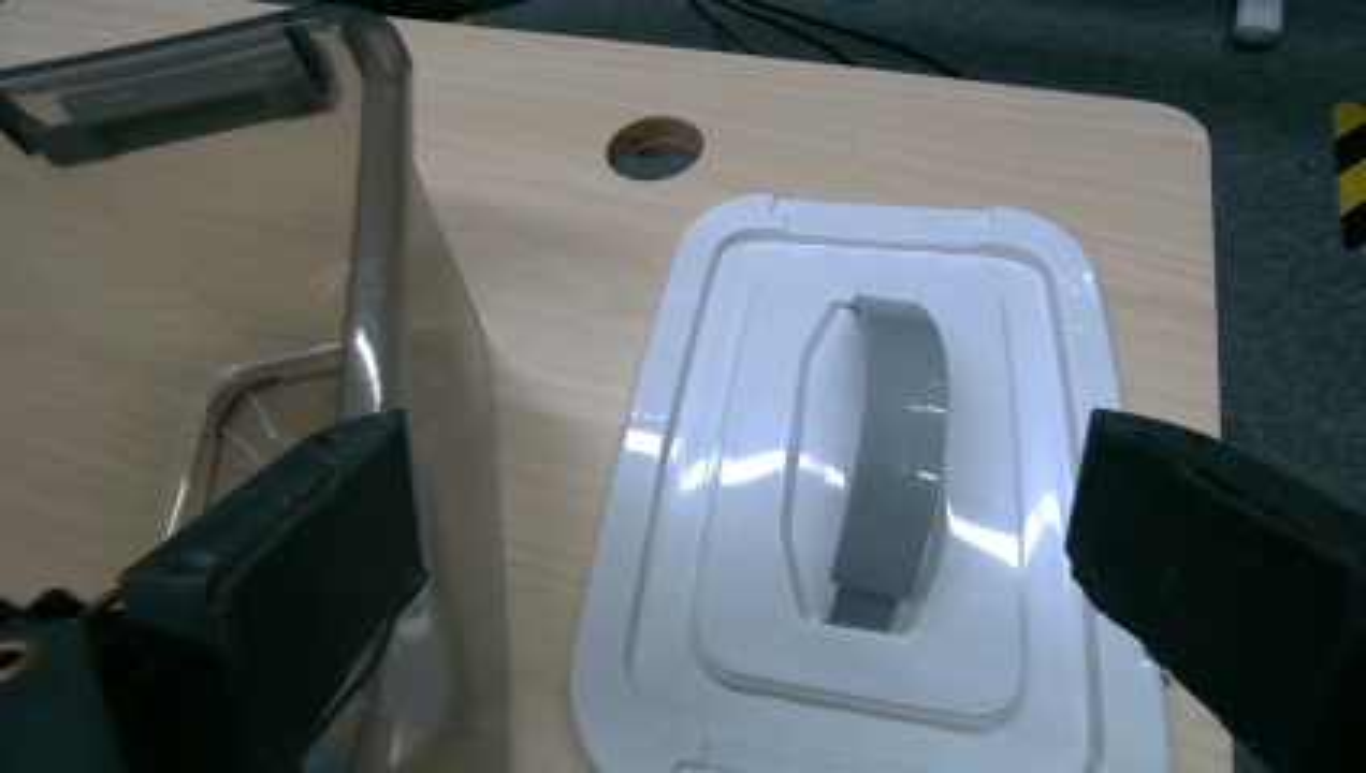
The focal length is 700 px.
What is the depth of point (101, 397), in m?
0.305
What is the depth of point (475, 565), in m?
0.209
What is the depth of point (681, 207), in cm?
32.7
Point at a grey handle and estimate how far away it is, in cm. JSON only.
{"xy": [890, 462], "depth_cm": 20.2}
